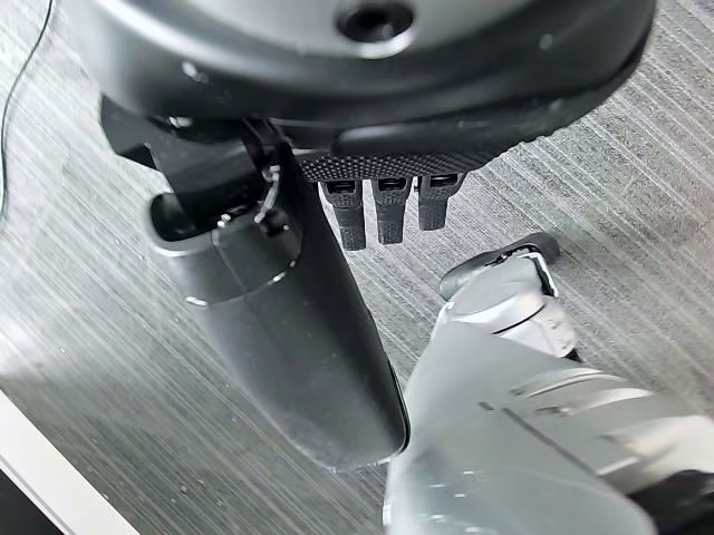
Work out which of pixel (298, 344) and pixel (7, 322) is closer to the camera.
pixel (298, 344)
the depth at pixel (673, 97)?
471 millimeters
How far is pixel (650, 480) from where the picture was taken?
103 millimeters
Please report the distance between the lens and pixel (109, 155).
684 millimeters
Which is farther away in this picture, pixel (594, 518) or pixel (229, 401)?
pixel (229, 401)
